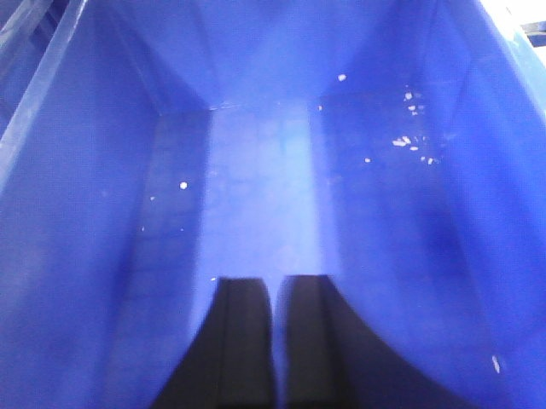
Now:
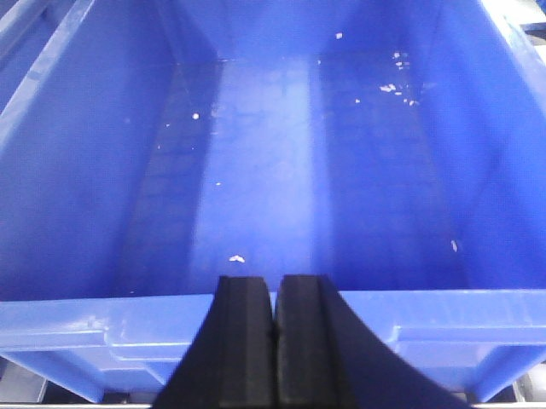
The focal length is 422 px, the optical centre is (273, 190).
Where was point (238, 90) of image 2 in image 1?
[230, 148]
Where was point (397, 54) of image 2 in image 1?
[409, 95]
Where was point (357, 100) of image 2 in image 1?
[368, 160]
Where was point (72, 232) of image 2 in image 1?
[38, 400]
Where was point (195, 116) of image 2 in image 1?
[183, 185]
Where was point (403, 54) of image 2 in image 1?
[416, 94]
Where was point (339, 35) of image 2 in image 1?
[342, 77]
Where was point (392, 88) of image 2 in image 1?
[407, 141]
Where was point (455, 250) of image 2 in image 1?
[497, 371]
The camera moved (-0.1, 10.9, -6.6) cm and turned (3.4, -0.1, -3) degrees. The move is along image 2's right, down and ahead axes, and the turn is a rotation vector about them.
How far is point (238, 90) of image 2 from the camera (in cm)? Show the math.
In image 1: (230, 148)
Lens distortion: small
Without the rotation = (230, 148) rotated by (-3.4, 0.1, 3) degrees = (233, 171)
Shift in y = 171 − 90 = 81 px
Pixels from centre = 171 − 190 = -19 px
Depth = (focal length × move down − pixels from centre × move ahead) / shift = (422 × 10.9 − (-19) × (-6.6)) / 81 = (4599.8 − 125.4) / 81 = 4474.4 / 81 = 55.2 cm
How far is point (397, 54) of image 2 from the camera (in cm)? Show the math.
In image 1: (409, 95)
Lens distortion: small
Without the rotation = (409, 95) rotated by (-3.4, 0.1, 3) degrees = (412, 128)
Shift in y = 128 − 54 = 74 px
Pixels from centre = 128 − 190 = -62 px
Depth = (focal length × move down − pixels from centre × move ahead) / shift = (422 × 10.9 − (-62) × (-6.6)) / 74 = (4599.8 − 409.2) / 74 = 4190.6 / 74 = 56.6 cm
